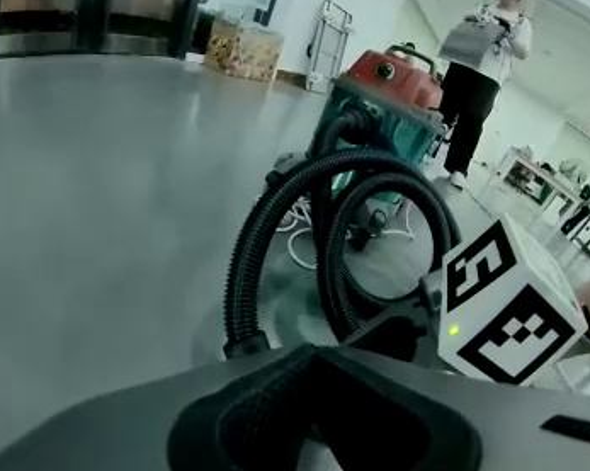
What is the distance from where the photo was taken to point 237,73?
2145 mm

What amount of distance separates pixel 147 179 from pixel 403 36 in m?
5.732

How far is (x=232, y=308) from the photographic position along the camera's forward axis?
0.266m

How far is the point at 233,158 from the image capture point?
0.820 m

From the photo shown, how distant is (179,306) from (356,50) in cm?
429.3

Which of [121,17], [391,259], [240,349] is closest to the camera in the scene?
[240,349]

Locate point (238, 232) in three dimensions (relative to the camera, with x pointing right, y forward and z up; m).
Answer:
(-0.122, 0.553, 0.007)

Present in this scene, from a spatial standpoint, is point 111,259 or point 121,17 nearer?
point 111,259

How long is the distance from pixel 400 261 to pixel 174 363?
22.60 inches

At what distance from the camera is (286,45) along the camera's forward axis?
8.151 feet

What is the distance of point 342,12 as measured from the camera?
256.0 centimetres

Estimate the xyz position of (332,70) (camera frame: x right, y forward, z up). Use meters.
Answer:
(0.484, 3.052, 2.228)

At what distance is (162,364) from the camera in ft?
0.993

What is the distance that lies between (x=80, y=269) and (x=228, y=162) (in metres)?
0.541

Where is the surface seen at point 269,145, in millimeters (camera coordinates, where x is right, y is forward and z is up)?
(-108, 1022, 372)

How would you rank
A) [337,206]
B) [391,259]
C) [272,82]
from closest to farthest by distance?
[337,206] → [391,259] → [272,82]

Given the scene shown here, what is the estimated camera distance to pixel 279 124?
1301 millimetres

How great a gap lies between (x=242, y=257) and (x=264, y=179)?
534 mm

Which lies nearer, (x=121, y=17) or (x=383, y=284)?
(x=383, y=284)

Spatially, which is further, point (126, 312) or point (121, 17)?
point (121, 17)

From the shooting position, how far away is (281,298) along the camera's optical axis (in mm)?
450

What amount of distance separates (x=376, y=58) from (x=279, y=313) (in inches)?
22.07

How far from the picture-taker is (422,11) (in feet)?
12.798
